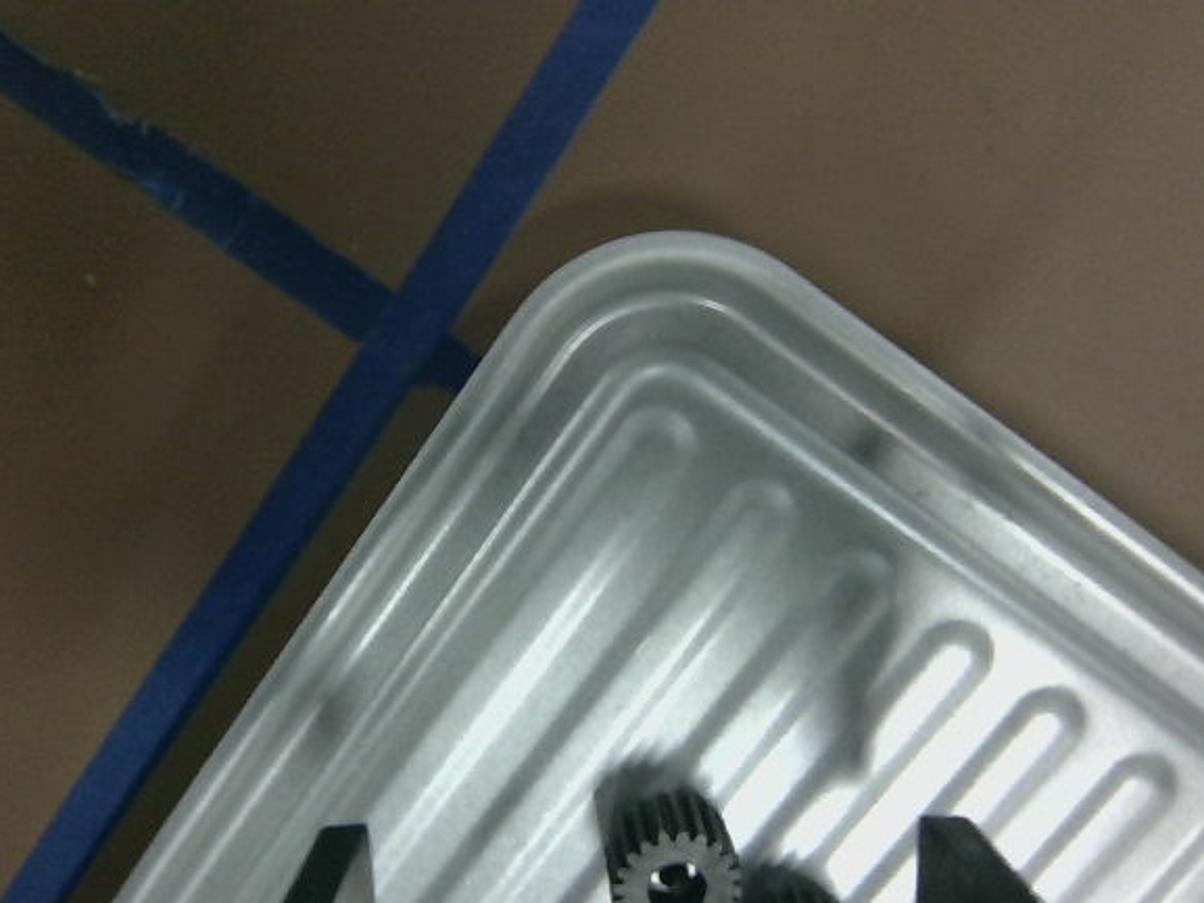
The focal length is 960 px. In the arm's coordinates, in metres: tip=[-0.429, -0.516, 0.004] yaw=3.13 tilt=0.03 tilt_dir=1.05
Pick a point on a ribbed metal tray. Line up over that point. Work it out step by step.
Ribbed metal tray: at (585, 520)
Going straight down, the gripper lands at: (641, 856)
Gap right in the picture ≈ -0.008 m
Gap up in the picture ≈ 0.056 m
Picture right, in the arm's axes = (cos(yaw), sin(yaw)) = (cos(3.13), sin(3.13)) = (-1.000, 0.012)
Picture up, in the arm's axes = (-sin(yaw), cos(yaw)) = (-0.012, -1.000)
Move = gap right × picture right + gap up × picture up = -0.008 × (-1.000, 0.012) + 0.056 × (-0.012, -1.000) = (0.007, -0.056) m
Goal = tip + move = (-0.429, -0.516) + (0.007, -0.056) = (-0.422, -0.572) m
Length of the move = √(0.007² + (-0.056)²) = 0.056 m
Already lined up (within 0.02 m)? 0.056 ≥ 0.02, so no
